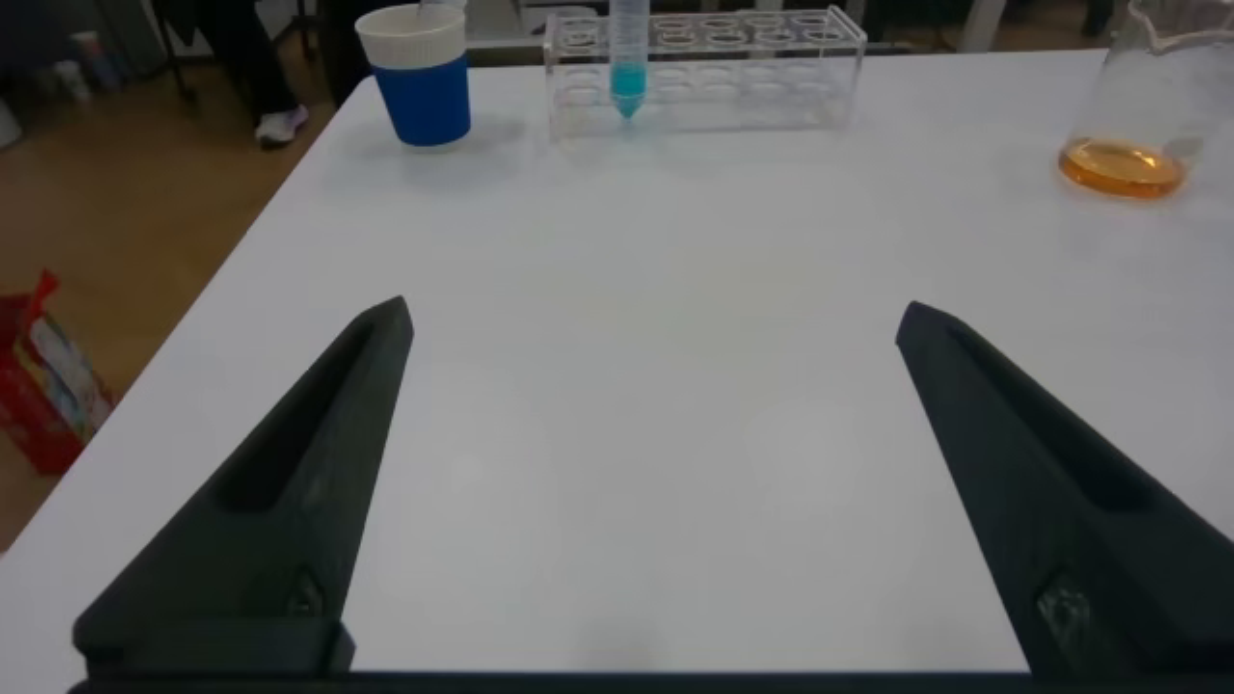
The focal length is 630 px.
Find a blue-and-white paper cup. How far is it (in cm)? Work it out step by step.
Location: (413, 39)
Opposite edges: (376, 78), (466, 73)
Size in the image = √((466 − 376)² + (78 − 73)²) = 90 px
True size ≈ 6.5 cm
Distance from the camera = focal length × true size ÷ size in the image = 630 × 6.5 ÷ 90 = 45.5 cm
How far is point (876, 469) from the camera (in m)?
0.268
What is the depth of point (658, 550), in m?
0.243
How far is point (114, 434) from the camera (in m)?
0.293
